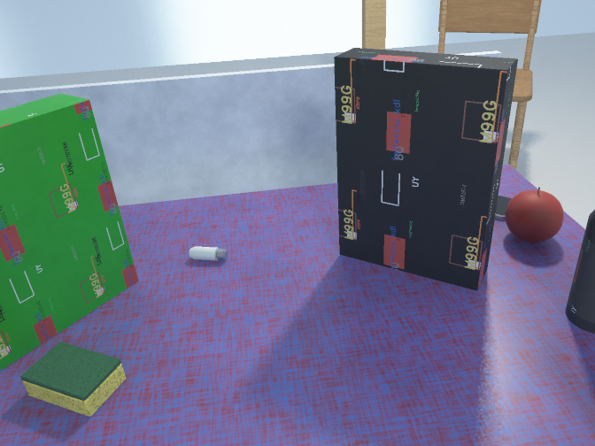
> What is the true 3D distance from the box @ (x=421, y=158) to the plug @ (x=208, y=253)?
a: 71.3 cm b: 33.6 cm c: 151.2 cm
b
> What is the true 3D distance from the spot at pixel (x=310, y=423) to the sponge @ (x=73, y=378)?
a: 87.3 cm b: 46.6 cm c: 24.9 cm
c
> What is the true 3D distance from the spot at pixel (x=370, y=235) to the spot at pixel (x=383, y=95)?
a: 13.0 cm b: 8.4 cm c: 20.1 cm d: 31.1 cm
c
